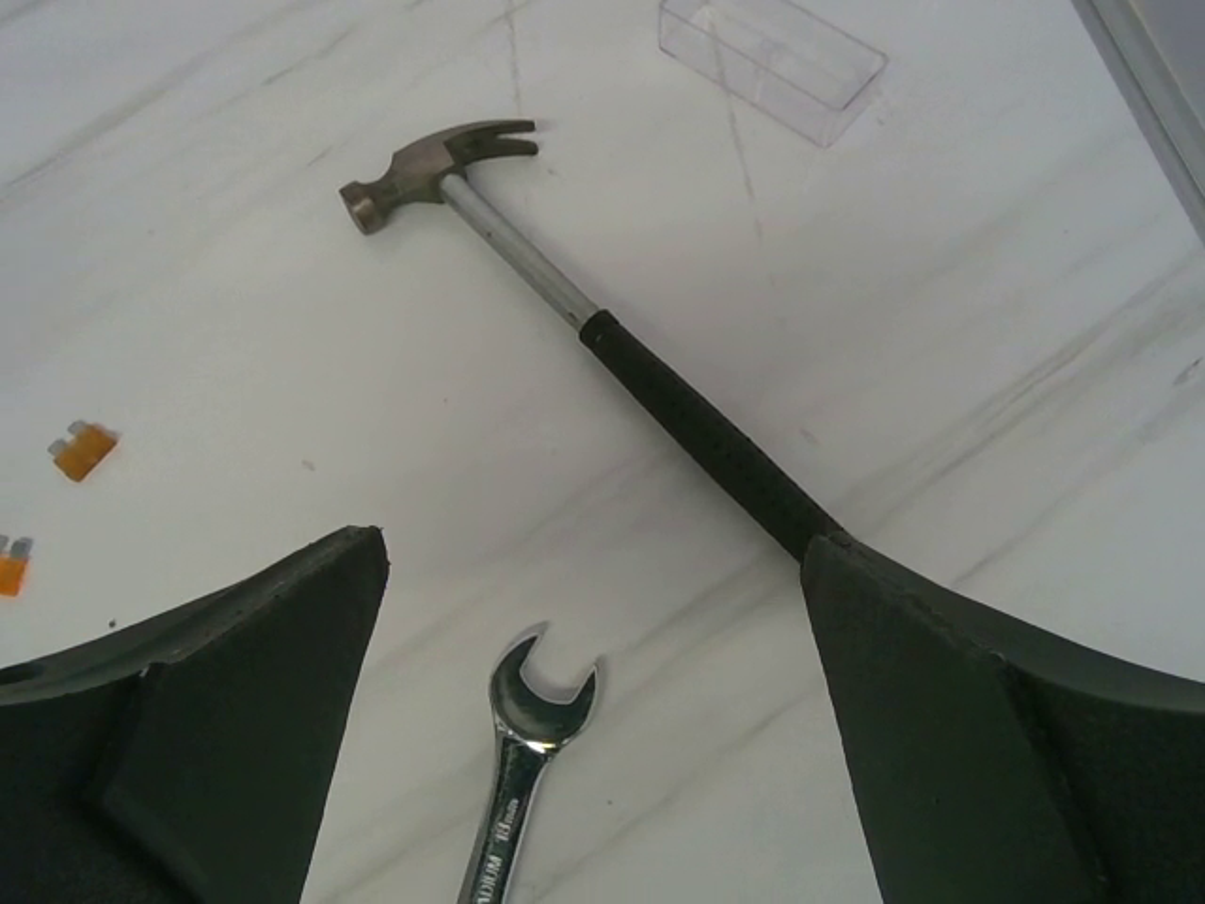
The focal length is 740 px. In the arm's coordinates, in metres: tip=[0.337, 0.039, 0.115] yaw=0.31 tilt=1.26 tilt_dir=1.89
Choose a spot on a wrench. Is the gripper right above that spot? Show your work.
Wrench: at (533, 726)
Spot straight below the gripper: (600, 628)
Error right in the image ≈ -0.021 m
Error up in the image ≈ -0.031 m
Image right, in the arm's axes = (cos(yaw), sin(yaw)) = (cos(0.31), sin(0.31)) = (0.952, 0.305)
Image up, in the arm's axes = (-sin(yaw), cos(yaw)) = (-0.305, 0.952)
Move = error right × image right + error up × image up = -0.021 × (0.952, 0.305) + (-0.031) × (-0.305, 0.952) = (-0.011, -0.036) m
New position = tip + move = (0.337, 0.039) + (-0.011, -0.036) = (0.326, 0.003) m
Distance to move = √((-0.011)² + (-0.036)²) = 0.038 m
Lined up (within 0.02 m)? 0.038 ≥ 0.02, so no
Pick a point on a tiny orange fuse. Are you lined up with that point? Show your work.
Tiny orange fuse: at (78, 452)
Spot straight below the gripper: (600, 628)
Error right in the image ≈ -0.190 m
Error up in the image ≈ 0.061 m
Image right, in the arm's axes = (cos(yaw), sin(yaw)) = (cos(0.31), sin(0.31)) = (0.952, 0.305)
Image up, in the arm's axes = (-sin(yaw), cos(yaw)) = (-0.305, 0.952)
Move = error right × image right + error up × image up = -0.190 × (0.952, 0.305) + 0.061 × (-0.305, 0.952) = (-0.199, 0.000) m
New position = tip + move = (0.337, 0.039) + (-0.199, 0.000) = (0.138, 0.039) m
Distance to move = √((-0.199)² + 0.000²) = 0.199 m
Lined up (within 0.02 m)? 0.199 ≥ 0.02, so no
